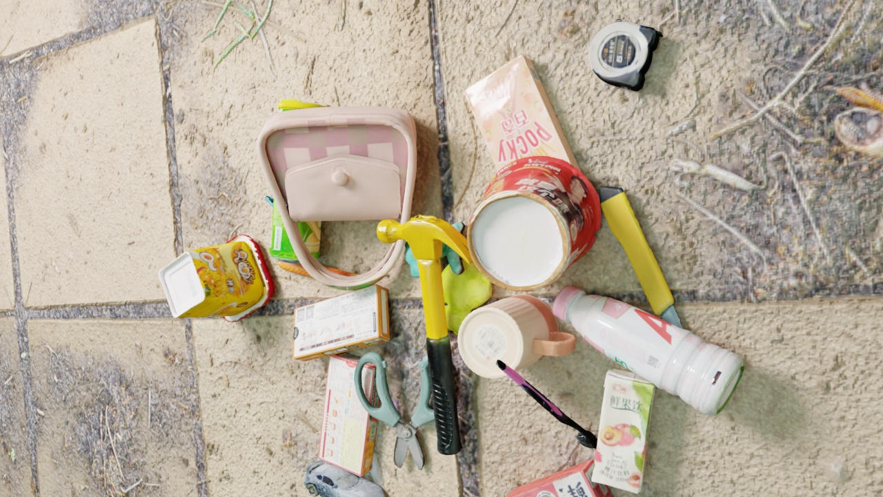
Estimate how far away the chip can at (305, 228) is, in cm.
87.6
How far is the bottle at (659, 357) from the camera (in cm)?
66.5
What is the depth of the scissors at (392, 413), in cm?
83.4
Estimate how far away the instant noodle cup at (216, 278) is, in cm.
92.8
